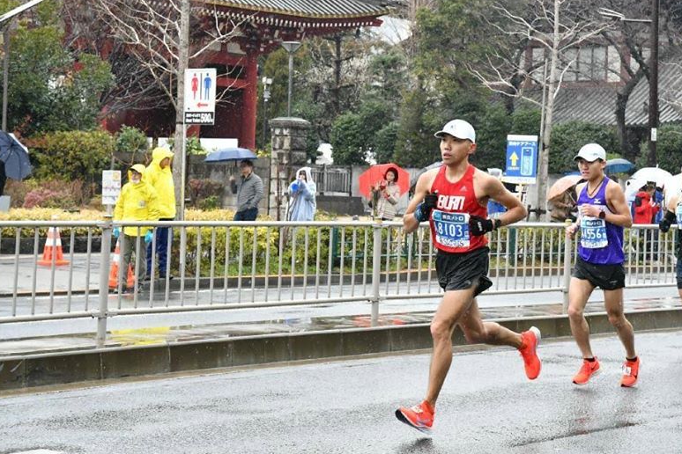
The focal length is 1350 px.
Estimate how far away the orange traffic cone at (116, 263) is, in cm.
1074.2
